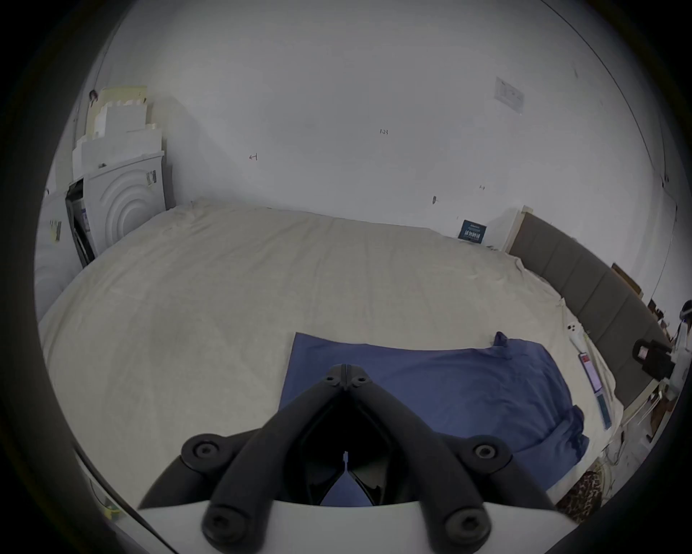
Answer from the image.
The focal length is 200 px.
**Question:** Find the distance between pixel <190, 289> and the camera. (in inches)
**Answer:** 15.2 inches

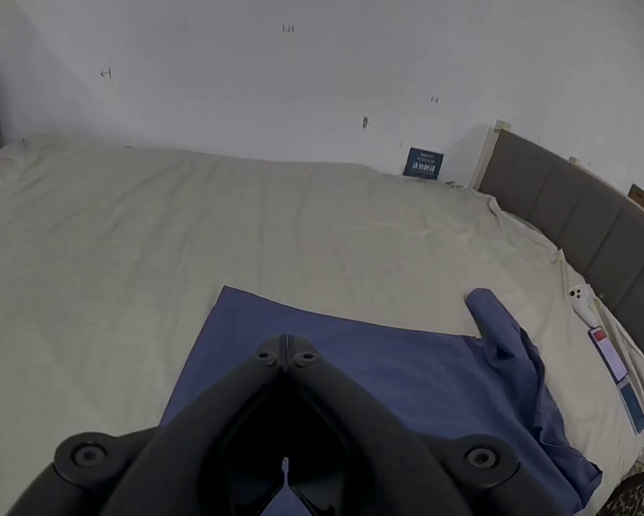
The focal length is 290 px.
**Question:** Find the distance between pixel <527, 260> and the camera. (in inches)
**Answer:** 27.6 inches

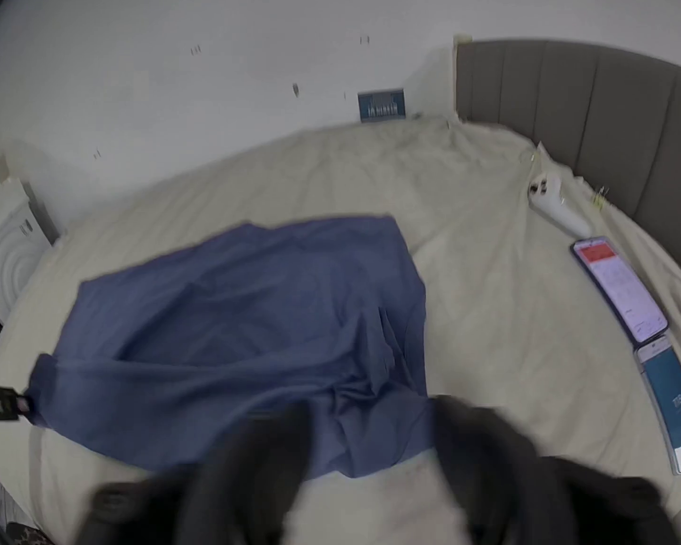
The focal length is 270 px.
**Question:** Find the distance between pixel <279, 276> and the camera. (in inches)
**Answer:** 12.3 inches

